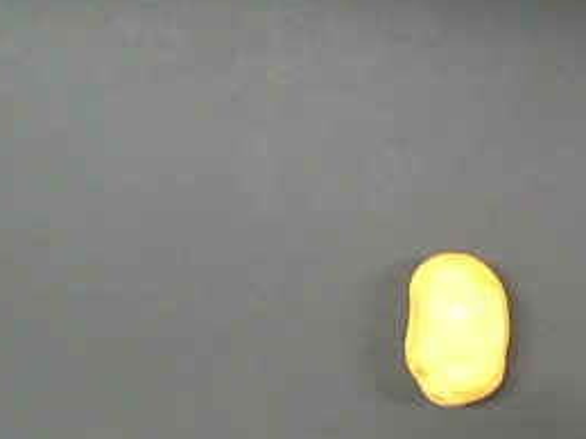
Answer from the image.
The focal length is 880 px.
Can you tell whether the potato at (458,331) is broader than 120 millimetres?
A. Yes
B. No
Answer: B
Estimate how far from the lens the potato at (458,331) is.
A. 1119 millimetres
B. 766 millimetres
C. 524 millimetres
Answer: C
